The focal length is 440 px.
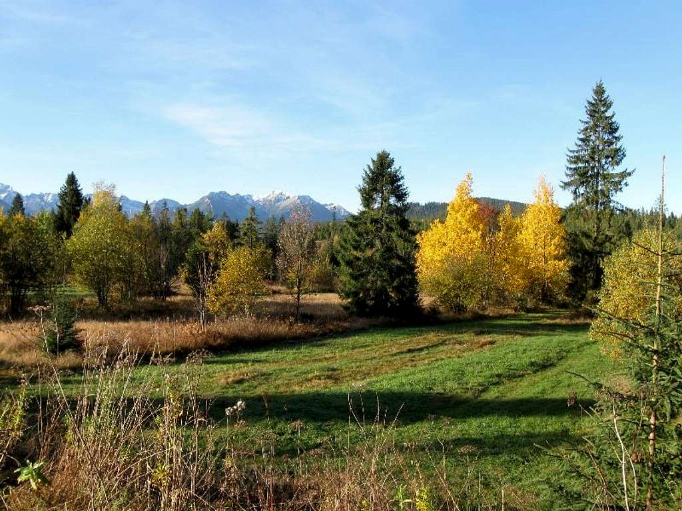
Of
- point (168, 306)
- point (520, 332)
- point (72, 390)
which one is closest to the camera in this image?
point (72, 390)

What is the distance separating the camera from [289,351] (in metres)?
19.6

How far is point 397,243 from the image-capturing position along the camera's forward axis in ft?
98.1

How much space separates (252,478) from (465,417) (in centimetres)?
799

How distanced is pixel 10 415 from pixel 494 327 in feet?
89.4

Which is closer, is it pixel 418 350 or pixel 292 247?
pixel 418 350

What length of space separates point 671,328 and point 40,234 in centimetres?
3013

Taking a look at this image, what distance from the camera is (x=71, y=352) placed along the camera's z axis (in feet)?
47.9

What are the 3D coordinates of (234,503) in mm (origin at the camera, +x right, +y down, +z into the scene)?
(-947, 2211, 3936)

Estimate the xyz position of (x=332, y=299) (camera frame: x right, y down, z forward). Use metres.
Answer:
(-0.80, 4.19, 42.44)

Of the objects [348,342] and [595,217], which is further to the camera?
[595,217]

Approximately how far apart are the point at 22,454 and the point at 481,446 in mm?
8556

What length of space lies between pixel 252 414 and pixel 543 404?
8.62 metres

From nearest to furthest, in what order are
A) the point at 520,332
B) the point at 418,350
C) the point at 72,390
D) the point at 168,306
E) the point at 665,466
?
the point at 665,466 → the point at 72,390 → the point at 418,350 → the point at 520,332 → the point at 168,306

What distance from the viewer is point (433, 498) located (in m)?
5.69

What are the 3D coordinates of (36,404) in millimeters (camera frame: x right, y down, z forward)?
(-6068, 2984, 8812)

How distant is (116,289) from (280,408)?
72.7ft

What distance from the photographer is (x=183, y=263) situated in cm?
3784

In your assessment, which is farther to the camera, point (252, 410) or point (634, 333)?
point (252, 410)

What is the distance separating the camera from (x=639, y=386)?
4738mm

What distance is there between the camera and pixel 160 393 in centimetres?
1037

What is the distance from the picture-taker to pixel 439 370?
16.5m

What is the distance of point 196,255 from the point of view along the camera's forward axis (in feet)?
121
